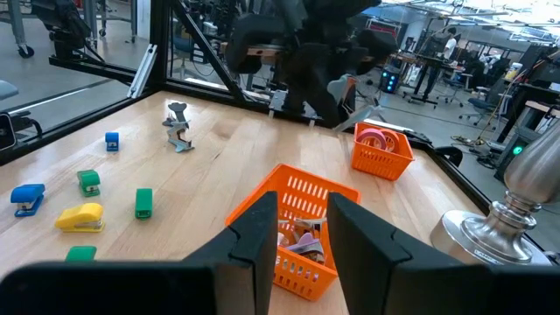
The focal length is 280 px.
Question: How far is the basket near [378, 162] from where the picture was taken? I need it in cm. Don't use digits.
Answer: Fifty-three centimetres.

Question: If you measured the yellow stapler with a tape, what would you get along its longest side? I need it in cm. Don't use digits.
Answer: Four centimetres.

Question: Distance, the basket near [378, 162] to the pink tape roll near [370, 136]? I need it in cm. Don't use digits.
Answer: Eight centimetres.

